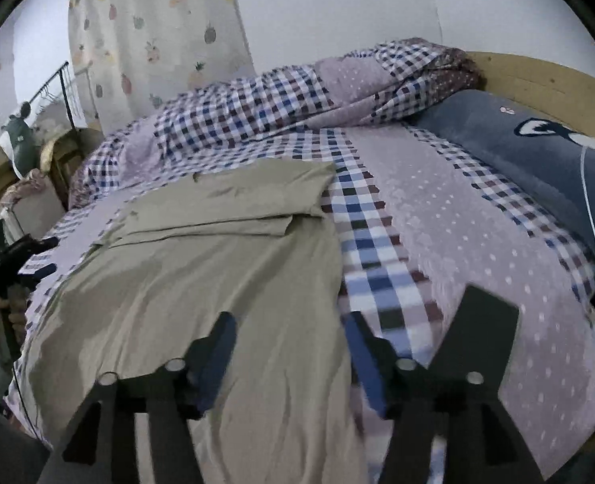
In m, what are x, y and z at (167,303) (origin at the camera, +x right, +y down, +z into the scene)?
(-0.159, 0.074, 0.266)

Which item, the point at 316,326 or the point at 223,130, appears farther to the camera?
the point at 223,130

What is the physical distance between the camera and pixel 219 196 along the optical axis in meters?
0.476

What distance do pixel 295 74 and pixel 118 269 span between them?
2.675ft

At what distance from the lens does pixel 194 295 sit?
272mm

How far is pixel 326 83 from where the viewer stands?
0.704 meters

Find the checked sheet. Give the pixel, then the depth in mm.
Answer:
(380, 280), 257 mm

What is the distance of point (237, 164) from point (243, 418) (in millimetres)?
608

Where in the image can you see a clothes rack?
(64, 91)

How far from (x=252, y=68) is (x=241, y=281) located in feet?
4.019

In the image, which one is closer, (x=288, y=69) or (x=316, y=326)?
(x=316, y=326)

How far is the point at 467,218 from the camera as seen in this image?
342 mm

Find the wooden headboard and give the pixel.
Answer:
[544,79]

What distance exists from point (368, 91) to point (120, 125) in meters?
1.443

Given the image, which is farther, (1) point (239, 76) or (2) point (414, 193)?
(1) point (239, 76)

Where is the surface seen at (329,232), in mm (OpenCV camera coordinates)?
(45, -13, 341)

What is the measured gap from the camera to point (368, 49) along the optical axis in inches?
31.29

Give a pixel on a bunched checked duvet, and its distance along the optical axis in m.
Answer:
(256, 111), 0.748 m

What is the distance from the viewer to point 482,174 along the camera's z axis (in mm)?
452

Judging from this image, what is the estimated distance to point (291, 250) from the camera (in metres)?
0.322

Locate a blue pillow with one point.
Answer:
[536, 167]

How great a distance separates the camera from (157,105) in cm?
110.2

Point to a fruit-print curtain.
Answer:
[156, 47]
